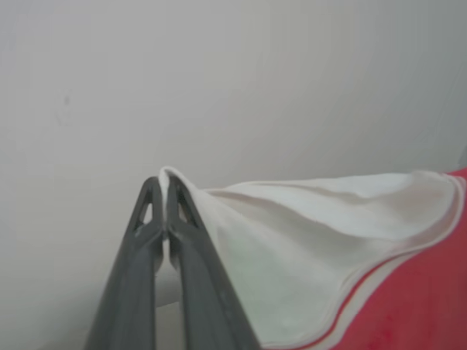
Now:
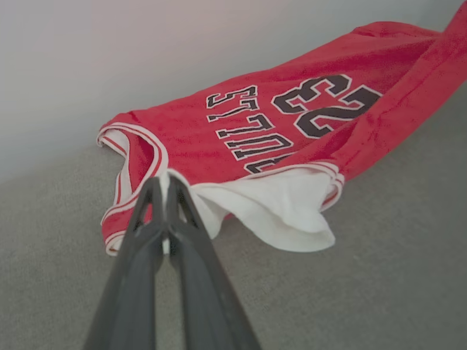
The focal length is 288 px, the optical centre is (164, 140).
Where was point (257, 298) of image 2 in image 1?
out of view
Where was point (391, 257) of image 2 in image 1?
out of view
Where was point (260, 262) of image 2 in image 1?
out of view
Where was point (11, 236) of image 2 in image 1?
out of view
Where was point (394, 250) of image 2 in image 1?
out of view
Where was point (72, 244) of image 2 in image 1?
out of view
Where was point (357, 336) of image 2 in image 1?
out of view
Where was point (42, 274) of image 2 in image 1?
out of view
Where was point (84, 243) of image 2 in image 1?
out of view
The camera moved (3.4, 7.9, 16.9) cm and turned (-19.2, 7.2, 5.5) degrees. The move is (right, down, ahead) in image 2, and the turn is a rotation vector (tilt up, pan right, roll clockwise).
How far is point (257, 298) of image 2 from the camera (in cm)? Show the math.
In image 1: out of view, so can't triangulate
Depth by eye ≈ 22.1 cm
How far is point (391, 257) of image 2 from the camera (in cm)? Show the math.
In image 1: out of view, so can't triangulate
Depth by eye ≈ 22.3 cm
